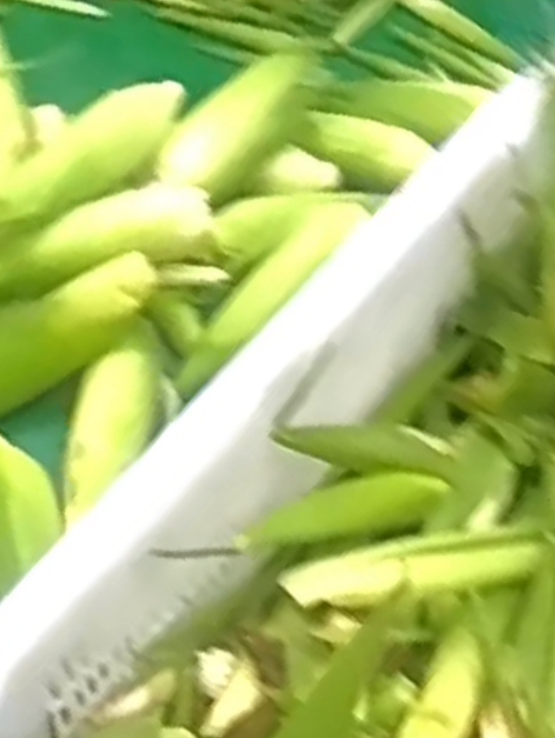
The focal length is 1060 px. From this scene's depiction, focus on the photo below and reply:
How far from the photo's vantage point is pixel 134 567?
537mm

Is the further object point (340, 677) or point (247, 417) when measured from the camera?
point (247, 417)

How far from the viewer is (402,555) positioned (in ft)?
2.031

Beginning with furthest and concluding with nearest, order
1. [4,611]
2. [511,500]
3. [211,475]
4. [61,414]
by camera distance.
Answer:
1. [61,414]
2. [511,500]
3. [211,475]
4. [4,611]

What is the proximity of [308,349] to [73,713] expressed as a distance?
0.251m

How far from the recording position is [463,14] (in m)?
1.289

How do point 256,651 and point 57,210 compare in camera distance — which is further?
point 57,210

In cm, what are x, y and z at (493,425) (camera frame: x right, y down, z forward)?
(14.6, 3.9, 71.8)

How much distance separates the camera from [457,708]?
0.567 m

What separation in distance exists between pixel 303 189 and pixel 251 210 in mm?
80

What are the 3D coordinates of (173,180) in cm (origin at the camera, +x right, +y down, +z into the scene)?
(-9.9, -17.8, 101.8)

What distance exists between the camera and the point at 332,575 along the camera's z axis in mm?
618

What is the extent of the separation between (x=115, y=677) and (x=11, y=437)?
382mm

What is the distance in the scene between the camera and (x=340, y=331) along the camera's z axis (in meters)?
0.611

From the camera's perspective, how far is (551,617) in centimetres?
59.3

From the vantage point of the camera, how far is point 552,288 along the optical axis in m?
0.696

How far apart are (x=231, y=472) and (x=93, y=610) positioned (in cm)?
11.1

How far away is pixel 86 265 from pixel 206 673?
454mm

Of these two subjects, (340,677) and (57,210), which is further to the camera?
(57,210)

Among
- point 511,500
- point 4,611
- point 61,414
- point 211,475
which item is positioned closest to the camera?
point 4,611

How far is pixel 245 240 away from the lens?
100.3cm

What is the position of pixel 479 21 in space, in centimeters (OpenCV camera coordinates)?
(23.6, -40.6, 129.0)

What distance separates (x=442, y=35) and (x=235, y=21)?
0.796 ft
